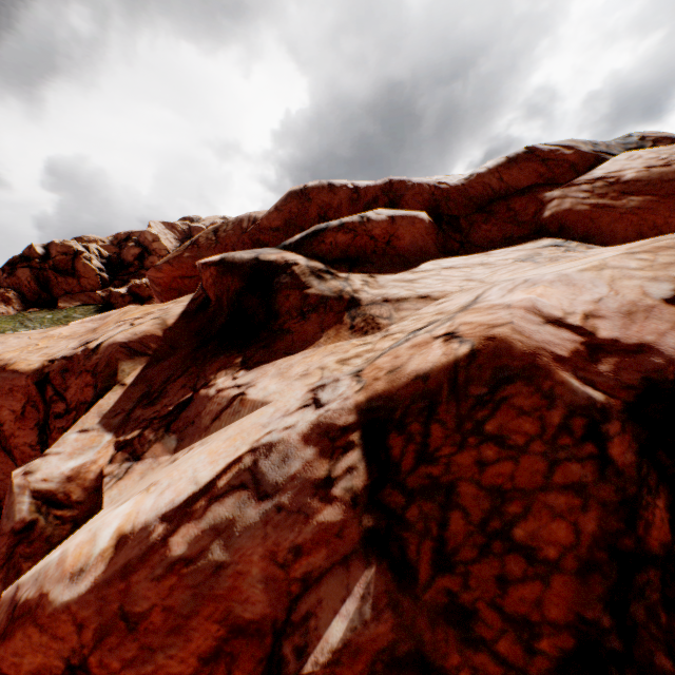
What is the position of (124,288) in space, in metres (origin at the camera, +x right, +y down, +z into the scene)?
(-38.67, -8.92, 61.41)

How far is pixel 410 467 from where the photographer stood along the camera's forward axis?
5.06 meters

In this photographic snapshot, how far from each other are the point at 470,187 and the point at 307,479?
58.2ft

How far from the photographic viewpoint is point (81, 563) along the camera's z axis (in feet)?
16.5

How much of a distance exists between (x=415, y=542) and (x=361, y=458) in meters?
1.40

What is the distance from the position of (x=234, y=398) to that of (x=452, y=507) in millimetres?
6618

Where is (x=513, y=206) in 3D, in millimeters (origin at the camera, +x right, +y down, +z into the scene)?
(8431, -6304, 16203)

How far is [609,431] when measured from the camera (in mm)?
4000

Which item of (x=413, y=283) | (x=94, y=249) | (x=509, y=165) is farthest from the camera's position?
(x=94, y=249)

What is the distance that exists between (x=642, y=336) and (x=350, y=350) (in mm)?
5994

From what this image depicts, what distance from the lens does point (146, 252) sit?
69875 mm

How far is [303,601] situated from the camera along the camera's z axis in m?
4.66

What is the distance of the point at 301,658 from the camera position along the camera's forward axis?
4.10 metres

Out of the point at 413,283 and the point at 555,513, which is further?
the point at 413,283

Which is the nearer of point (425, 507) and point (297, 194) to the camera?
point (425, 507)

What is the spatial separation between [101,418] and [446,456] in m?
11.4

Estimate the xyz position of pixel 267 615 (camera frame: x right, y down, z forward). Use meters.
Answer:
(-0.98, 3.89, 4.73)

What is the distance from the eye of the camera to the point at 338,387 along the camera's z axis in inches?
284

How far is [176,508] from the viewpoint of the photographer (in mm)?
5375

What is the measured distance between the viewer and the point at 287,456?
5668mm

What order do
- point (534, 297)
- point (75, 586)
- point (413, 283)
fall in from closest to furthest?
1. point (75, 586)
2. point (534, 297)
3. point (413, 283)

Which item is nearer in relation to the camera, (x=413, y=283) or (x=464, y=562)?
(x=464, y=562)

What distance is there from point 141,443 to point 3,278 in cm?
6909
